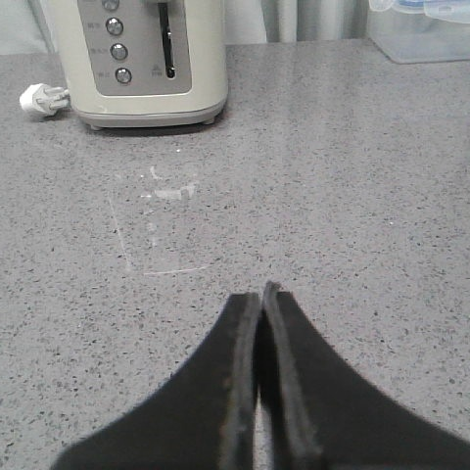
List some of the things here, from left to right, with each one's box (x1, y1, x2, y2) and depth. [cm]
white power plug: [20, 83, 70, 118], 47.2 cm
cream toaster: [49, 0, 228, 128], 41.1 cm
clear plastic container: [108, 154, 217, 277], 37.3 cm

